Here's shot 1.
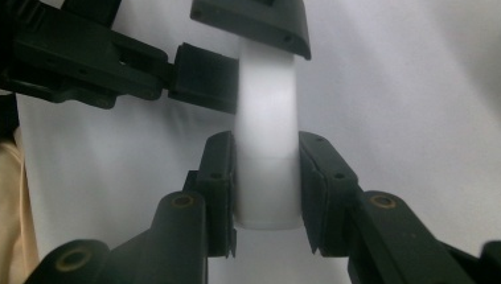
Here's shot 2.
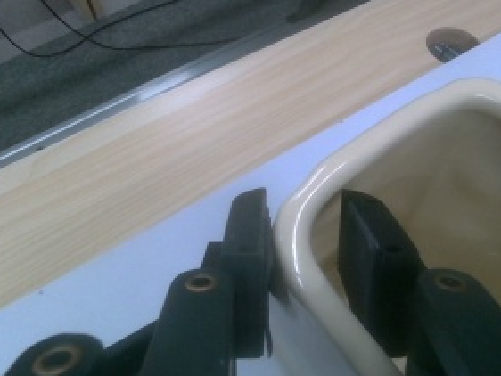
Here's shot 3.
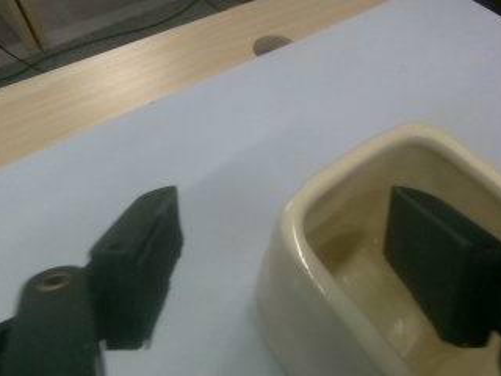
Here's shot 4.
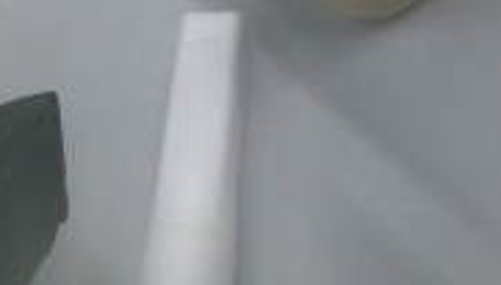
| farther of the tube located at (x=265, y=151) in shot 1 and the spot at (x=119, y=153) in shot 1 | the spot at (x=119, y=153) in shot 1 |
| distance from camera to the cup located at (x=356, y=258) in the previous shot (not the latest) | 0.21 metres |
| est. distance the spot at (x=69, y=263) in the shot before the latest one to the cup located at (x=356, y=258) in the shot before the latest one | 0.17 metres |
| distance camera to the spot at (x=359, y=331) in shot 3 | 0.09 metres |
